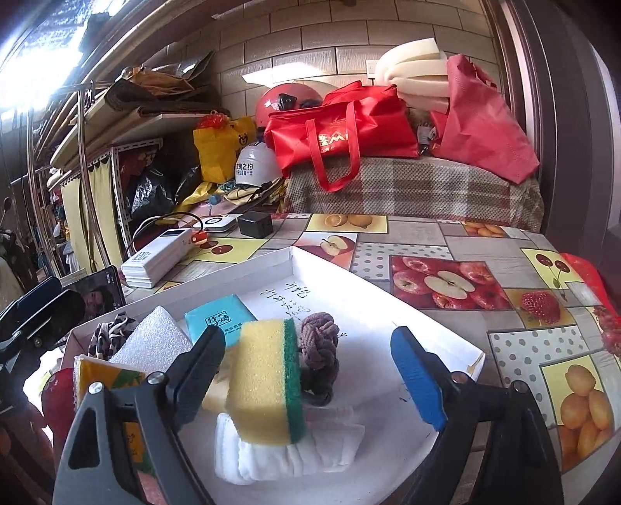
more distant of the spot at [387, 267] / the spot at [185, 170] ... The spot at [185, 170]
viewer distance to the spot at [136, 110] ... 19.3 inches
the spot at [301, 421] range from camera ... 3.2 inches
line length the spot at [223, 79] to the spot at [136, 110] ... 21.3 inches
